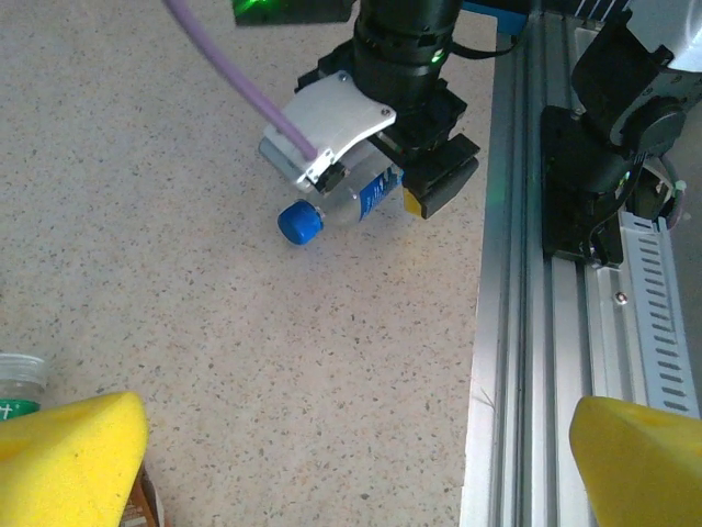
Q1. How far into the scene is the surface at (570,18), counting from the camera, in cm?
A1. 58.3

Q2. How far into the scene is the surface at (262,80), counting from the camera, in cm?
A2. 46.5

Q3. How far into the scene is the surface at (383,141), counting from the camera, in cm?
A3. 28.2

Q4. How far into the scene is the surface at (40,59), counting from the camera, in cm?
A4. 45.1

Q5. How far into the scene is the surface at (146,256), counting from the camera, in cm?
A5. 34.5

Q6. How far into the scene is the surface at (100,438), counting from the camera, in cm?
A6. 7.8

